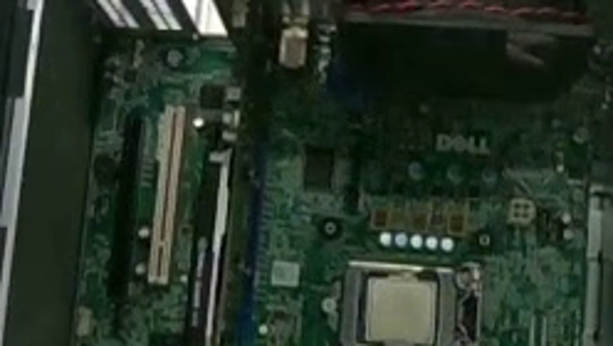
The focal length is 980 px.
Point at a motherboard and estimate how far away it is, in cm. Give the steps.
Position in the image: (305, 238)
Edge pixels: (81, 278), (585, 328)
Size in the image = sqrt((585 - 81)**2 + (328 - 278)**2) = 506 px
Actual size ~ 24.7 cm
Distance from the camera = focal length * actual size / size in the image = 980 * 24.7 / 506 = 47.8 cm
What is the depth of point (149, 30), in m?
0.49
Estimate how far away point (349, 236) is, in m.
0.48
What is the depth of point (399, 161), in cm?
48.6
